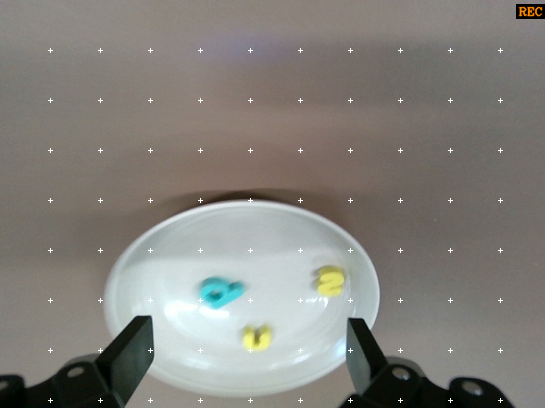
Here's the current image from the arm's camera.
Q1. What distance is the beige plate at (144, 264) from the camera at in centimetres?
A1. I'd say 23.3 centimetres.

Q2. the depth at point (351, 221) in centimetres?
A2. It's about 23.9 centimetres away.

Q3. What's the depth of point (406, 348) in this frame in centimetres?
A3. The camera is 31.4 centimetres from point (406, 348).

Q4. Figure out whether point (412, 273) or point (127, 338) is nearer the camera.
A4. Point (127, 338), it seems.

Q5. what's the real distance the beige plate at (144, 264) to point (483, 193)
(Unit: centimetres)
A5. roughly 24.7 centimetres

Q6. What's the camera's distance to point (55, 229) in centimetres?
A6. 22.9 centimetres or so.

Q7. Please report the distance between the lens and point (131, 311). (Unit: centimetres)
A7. It's roughly 25.0 centimetres from the lens.

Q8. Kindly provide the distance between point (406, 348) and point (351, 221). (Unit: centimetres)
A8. Straight line: 16.2 centimetres.

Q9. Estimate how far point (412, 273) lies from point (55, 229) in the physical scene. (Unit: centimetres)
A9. Around 27.2 centimetres, point to point.

